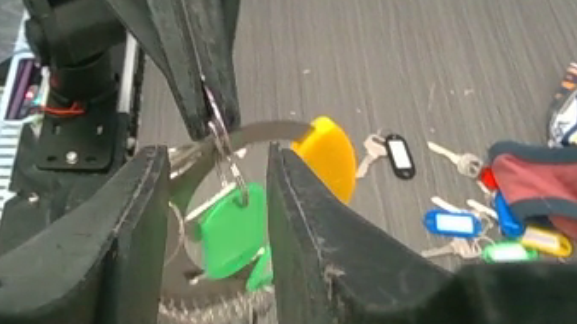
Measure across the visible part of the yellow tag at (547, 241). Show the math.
True size ≈ 4.0 cm
Edges: (524, 234), (570, 248)
Size in pixels = √((570 − 524)² + (248 − 234)²) = 48 px
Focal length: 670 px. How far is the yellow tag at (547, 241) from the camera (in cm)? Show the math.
Distance from the camera = focal length × true size / size in pixels = 670 × 4.0 / 48 = 55.8 cm
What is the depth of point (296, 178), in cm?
12.1
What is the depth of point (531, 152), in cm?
60.4
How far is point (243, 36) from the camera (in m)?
0.73
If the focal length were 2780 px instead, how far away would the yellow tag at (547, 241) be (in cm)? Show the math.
Distance from the camera = focal length × true size / size in pixels = 2780 × 4.0 / 48 = 231.7 cm
